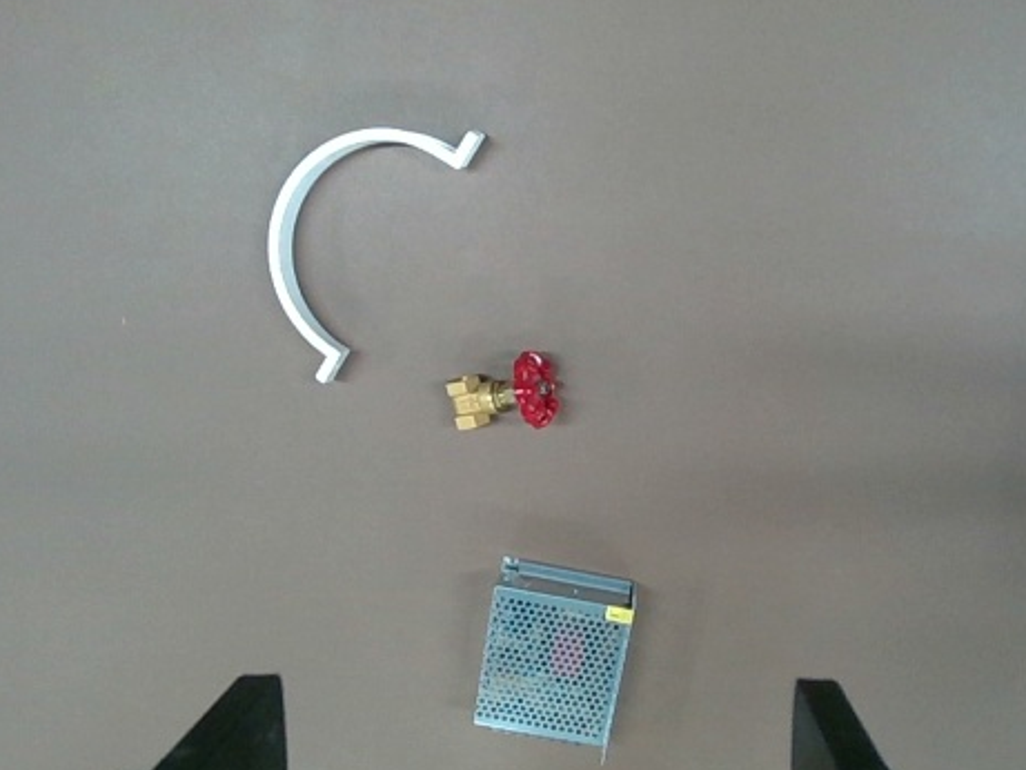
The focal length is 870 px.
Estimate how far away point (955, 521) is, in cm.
61.5
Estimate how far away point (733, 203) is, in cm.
57.9
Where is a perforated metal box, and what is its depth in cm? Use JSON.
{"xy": [557, 630], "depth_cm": 60.8}
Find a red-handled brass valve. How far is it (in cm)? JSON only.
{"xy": [479, 397], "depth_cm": 58.9}
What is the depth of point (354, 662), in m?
0.657
